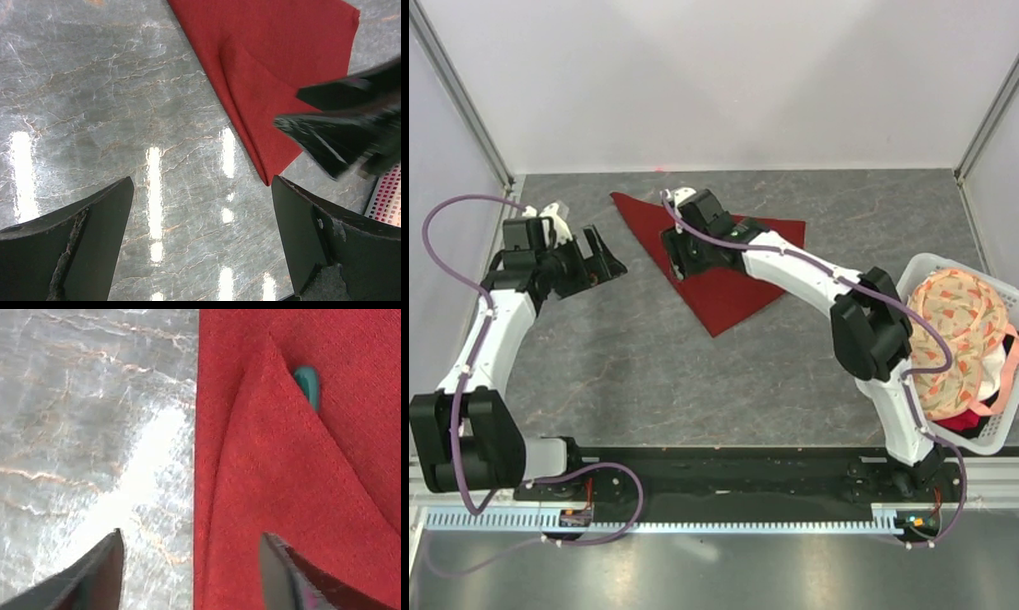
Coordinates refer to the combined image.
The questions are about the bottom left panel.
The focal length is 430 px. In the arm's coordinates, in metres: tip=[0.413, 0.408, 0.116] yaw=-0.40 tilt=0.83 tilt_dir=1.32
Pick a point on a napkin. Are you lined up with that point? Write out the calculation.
Napkin: pixel (396, 330)
Going straight down, the gripper lands at: (219, 513)
Offset right in the image ≈ 0.093 m
Offset up in the image ≈ 0.096 m
Image right, in the arm's axes = (cos(yaw), sin(yaw)) = (cos(-0.40), sin(-0.40)) = (0.921, -0.389)
Image up, in the arm's axes = (-sin(yaw), cos(yaw)) = (0.389, 0.921)
Move = offset right × image right + offset up × image up = 0.093 × (0.921, -0.389) + 0.096 × (0.389, 0.921) = (0.123, 0.052) m
Target = tip + move = (0.413, 0.408) + (0.123, 0.052) = (0.536, 0.460) m
Distance to move = √(0.123² + 0.052²) = 0.134 m
Lined up (within 0.02 m)? 0.134 ≥ 0.02, so no
